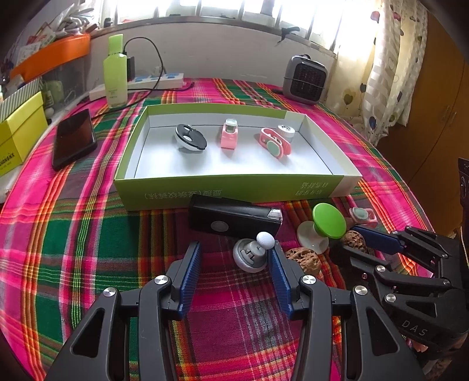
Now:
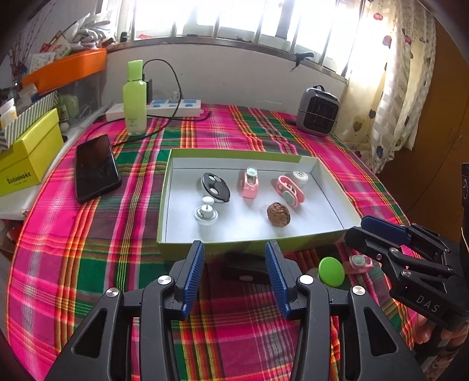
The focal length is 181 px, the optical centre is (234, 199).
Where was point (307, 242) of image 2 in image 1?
[296, 187]
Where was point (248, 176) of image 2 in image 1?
[227, 127]
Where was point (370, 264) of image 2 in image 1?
[374, 219]
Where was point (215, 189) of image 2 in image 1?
[188, 137]
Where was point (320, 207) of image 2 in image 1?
[309, 160]
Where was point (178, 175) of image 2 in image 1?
[154, 133]
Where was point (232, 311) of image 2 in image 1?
[204, 270]
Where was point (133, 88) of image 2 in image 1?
[113, 61]
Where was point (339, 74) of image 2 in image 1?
[327, 48]
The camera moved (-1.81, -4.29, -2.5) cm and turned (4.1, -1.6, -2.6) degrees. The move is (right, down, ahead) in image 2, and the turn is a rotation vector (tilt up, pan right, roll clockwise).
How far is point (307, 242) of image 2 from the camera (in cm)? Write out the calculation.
Same point in image 1: (296, 187)
Lens distortion: too large to triangulate
Depth ≈ 17.8 cm
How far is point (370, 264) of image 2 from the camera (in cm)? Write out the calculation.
Same point in image 1: (374, 219)
Lens distortion: too large to triangulate
Depth ≈ 16.8 cm
